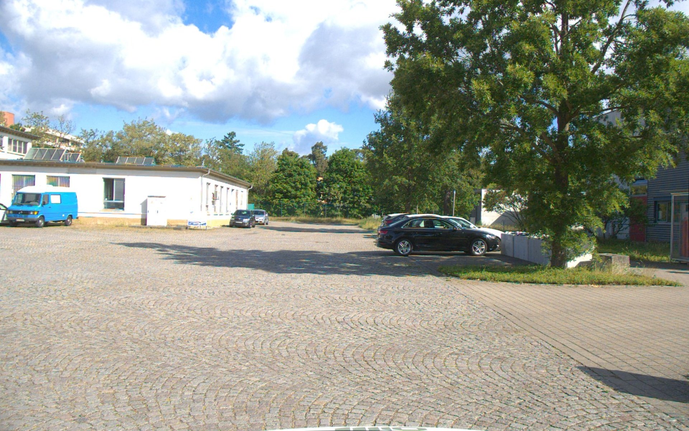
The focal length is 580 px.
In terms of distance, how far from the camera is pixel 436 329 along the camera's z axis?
7808 mm

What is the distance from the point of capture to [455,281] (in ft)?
44.6

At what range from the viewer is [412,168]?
137 feet

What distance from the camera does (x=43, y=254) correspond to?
1838 centimetres

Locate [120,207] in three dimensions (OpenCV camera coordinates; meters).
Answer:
(-17.99, -0.35, 45.37)

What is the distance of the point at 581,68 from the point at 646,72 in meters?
1.25

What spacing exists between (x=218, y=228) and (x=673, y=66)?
34857 millimetres

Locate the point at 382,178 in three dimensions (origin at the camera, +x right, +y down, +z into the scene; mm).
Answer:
(2524, -2492, 45556)

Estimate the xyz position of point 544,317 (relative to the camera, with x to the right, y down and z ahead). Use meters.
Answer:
(2.91, 1.51, 8.70)

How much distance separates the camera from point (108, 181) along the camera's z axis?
42.8 meters

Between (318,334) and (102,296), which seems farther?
(102,296)

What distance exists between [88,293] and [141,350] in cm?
448

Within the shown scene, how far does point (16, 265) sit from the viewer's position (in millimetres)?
14554

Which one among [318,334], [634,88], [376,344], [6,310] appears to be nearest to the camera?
[376,344]

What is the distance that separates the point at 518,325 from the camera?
8.21 metres

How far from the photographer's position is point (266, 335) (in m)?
7.22

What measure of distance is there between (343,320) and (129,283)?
562 cm

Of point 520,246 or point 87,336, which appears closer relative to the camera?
point 87,336

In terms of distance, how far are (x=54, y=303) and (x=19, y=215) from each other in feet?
97.9

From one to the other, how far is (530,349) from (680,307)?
4739 mm

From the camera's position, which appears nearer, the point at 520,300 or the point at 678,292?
the point at 520,300

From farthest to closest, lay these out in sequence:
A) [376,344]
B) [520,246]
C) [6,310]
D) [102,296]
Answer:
[520,246]
[102,296]
[6,310]
[376,344]

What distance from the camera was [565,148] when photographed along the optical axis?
47.7 feet
